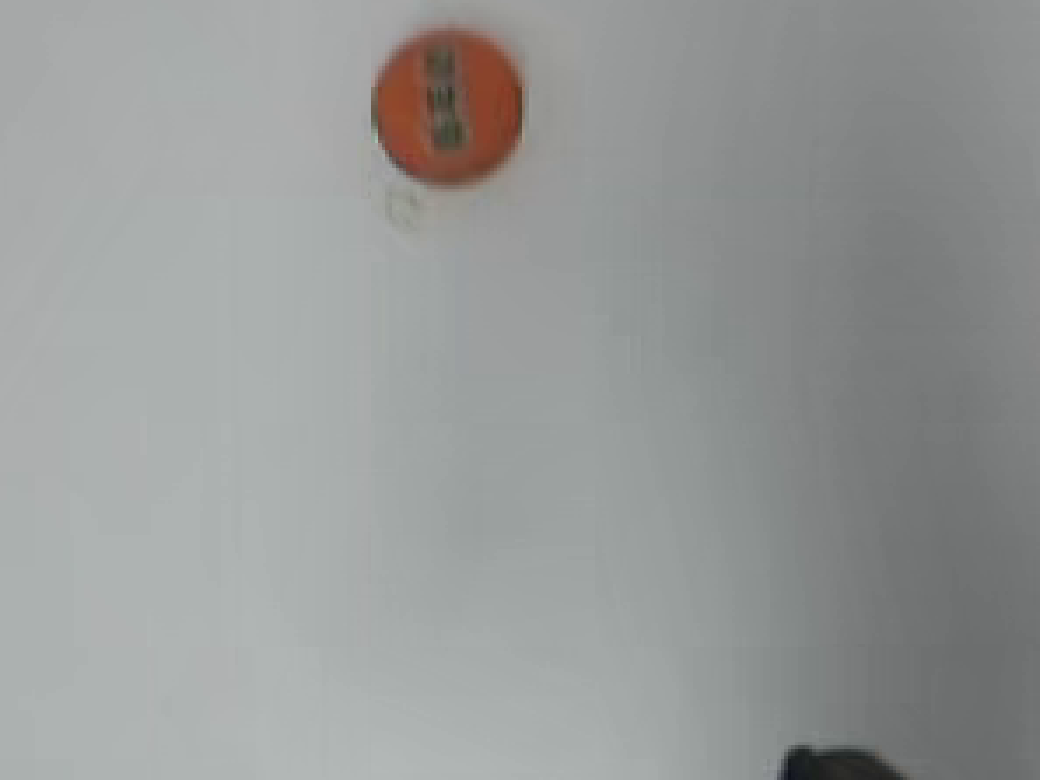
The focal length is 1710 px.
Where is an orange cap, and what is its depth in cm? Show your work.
Pixel: (453, 99)
Edges: (449, 29), (449, 183)
Apparent size = 183 - 29 = 154 px
Actual size ≈ 2.7 cm
Depth = focal length * actual size / apparent size = 1710 * 2.7 / 154 = 30.0 cm
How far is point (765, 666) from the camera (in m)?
0.308
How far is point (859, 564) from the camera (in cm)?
30.6
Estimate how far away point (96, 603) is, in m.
0.320
